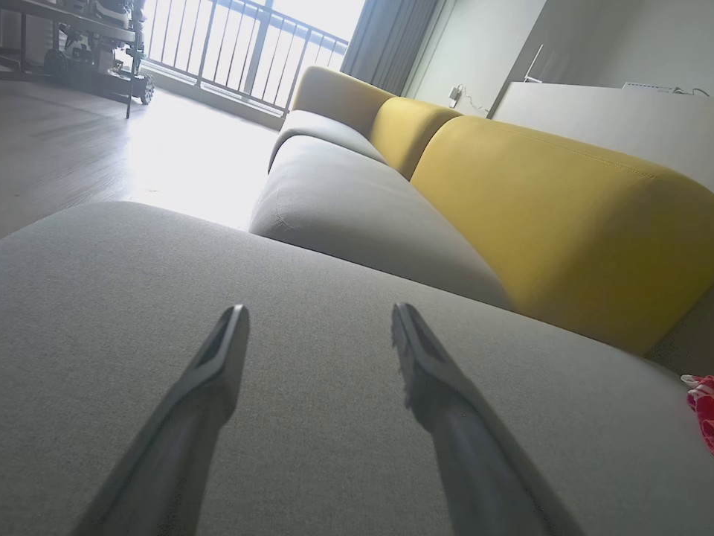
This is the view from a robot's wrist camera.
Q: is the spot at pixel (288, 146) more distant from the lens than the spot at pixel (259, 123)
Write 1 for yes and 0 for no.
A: 0
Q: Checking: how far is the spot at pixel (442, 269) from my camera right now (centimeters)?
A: 78 cm.
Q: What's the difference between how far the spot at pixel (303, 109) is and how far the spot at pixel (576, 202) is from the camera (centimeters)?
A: 197 cm.
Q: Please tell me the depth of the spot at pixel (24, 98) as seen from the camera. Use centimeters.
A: 169 cm.
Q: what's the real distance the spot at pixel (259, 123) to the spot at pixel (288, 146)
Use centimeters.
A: 236 cm.
